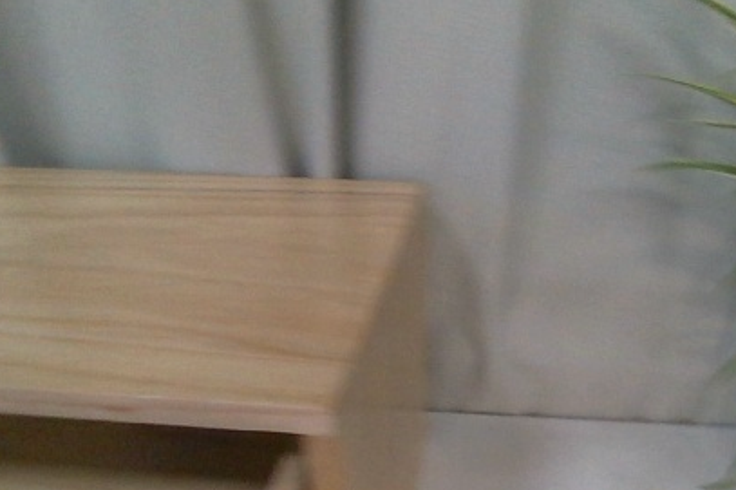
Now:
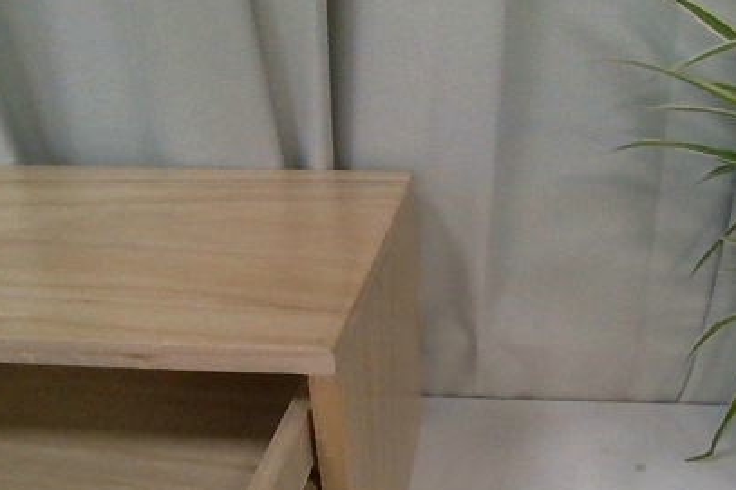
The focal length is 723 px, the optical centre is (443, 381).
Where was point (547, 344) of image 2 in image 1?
[559, 361]
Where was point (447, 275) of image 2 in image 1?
[457, 289]
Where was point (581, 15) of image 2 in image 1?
[607, 19]
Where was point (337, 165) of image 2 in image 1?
[343, 173]
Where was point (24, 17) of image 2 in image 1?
[12, 9]
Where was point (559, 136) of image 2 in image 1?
[580, 147]
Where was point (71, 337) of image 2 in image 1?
[46, 385]
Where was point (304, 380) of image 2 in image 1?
[300, 438]
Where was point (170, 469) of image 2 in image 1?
out of view
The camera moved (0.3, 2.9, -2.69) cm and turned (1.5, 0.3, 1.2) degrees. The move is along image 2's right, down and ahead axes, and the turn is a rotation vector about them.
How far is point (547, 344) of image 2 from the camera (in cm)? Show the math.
Same point in image 1: (559, 361)
Lens distortion: small
Corrected for the turn = (559, 361) rotated by (-1.5, -0.3, -1.2) degrees = (555, 378)
Disparity in y = 378 − 344 = 34 px
Pixels from centre = 378 − 381 = -3 px
Depth = (focal length × move down − pixels from centre × move ahead) ÷ disparity = (723 × 2.9 − (-3) × (-2.69)) ÷ 34 = (2096.7 − 8.07) ÷ 34 = 2088.63 ÷ 34 = 61.4 cm
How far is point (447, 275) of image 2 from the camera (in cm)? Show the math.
Same point in image 1: (457, 289)
Lens distortion: small
Corrected for the turn = (457, 289) rotated by (-1.5, -0.3, -1.2) degrees = (451, 308)
Disparity in y = 308 − 275 = 33 px
Pixels from centre = 308 − 381 = -73 px
Depth = (focal length × move down − pixels from centre × move ahead) ÷ disparity = (723 × 2.9 − (-73) × (-2.69)) ÷ 33 = (2096.7 − 196.37) ÷ 33 = 1900.33 ÷ 33 = 57.6 cm
